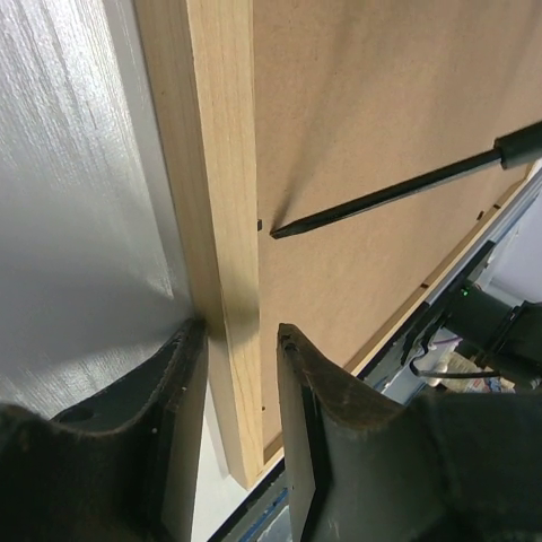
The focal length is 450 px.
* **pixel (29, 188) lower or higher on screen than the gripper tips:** higher
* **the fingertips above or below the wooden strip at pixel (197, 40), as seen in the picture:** below
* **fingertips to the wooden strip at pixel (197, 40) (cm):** 9.3
